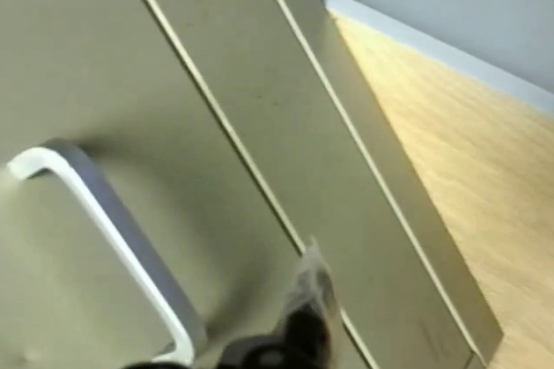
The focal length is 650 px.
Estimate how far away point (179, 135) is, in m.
0.290
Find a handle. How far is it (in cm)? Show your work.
Pixel: (124, 244)
Opposite edges: (36, 146), (196, 354)
Size in the image = √((196 - 36)² + (354 - 146)²) = 262 px
Real size ≈ 9.1 cm
Distance = focal length · real size / size in the image = 650 · 9.1 / 262 = 22.6 cm
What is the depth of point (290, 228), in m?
0.332
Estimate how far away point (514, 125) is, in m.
0.383
